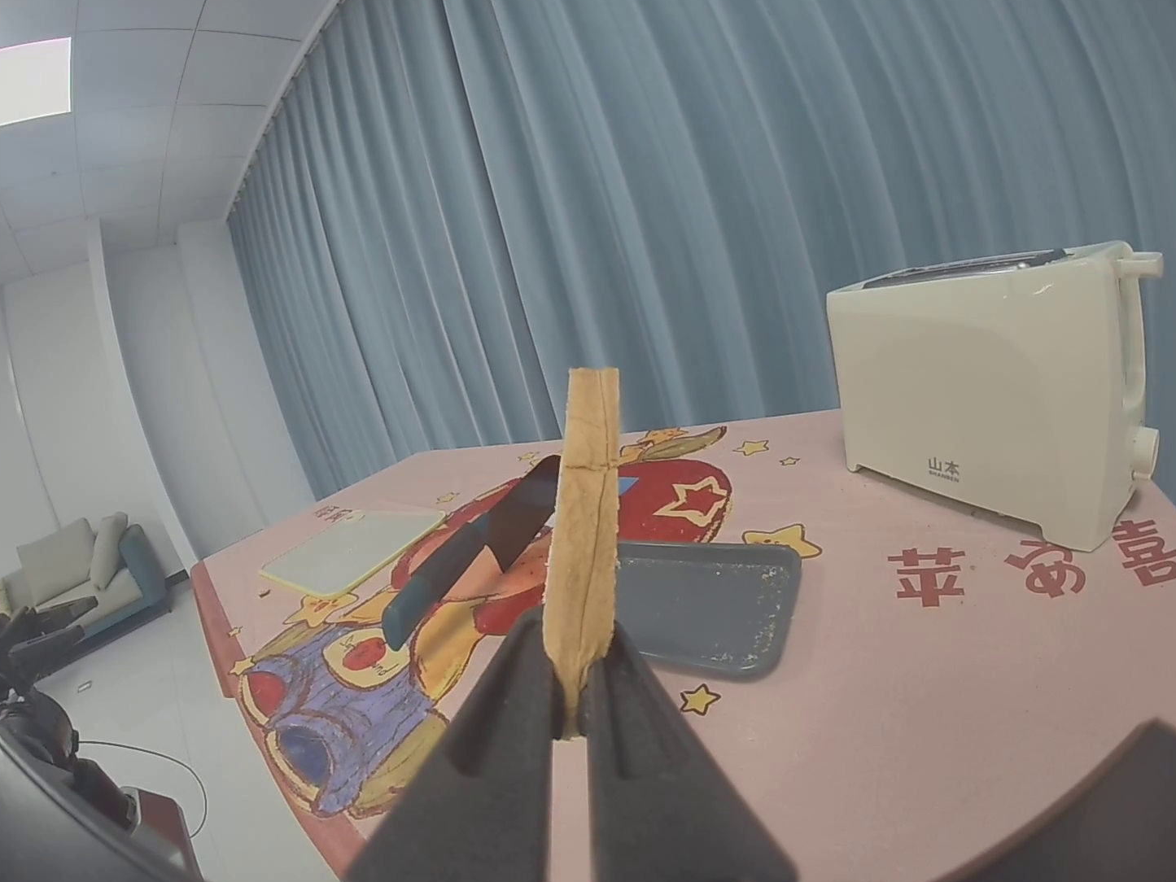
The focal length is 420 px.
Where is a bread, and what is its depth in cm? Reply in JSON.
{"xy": [586, 520], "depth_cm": 8.0}
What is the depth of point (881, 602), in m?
0.191
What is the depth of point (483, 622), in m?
0.294
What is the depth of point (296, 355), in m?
2.690
